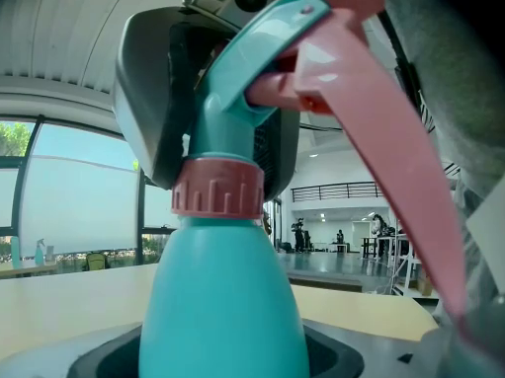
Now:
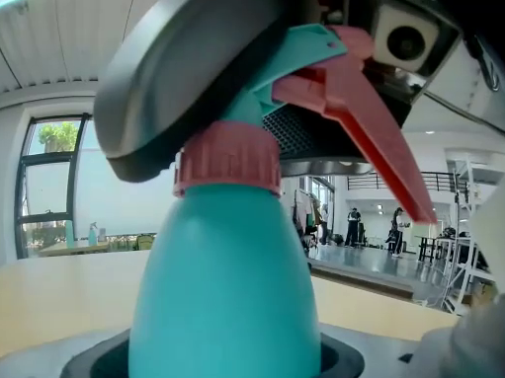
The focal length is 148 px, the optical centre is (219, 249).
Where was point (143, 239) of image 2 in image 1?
[94, 257]
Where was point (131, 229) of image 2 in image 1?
[79, 246]
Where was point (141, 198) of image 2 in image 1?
[92, 213]
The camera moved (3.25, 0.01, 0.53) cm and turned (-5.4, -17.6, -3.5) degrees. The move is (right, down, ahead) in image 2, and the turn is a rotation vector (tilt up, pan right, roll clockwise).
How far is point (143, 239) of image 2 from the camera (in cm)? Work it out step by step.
Same point in image 1: (94, 257)
Lens distortion: too large to triangulate
Depth ~ 198.3 cm
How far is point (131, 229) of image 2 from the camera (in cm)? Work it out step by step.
Same point in image 1: (79, 246)
Lens distortion: too large to triangulate
Depth ~ 212.3 cm
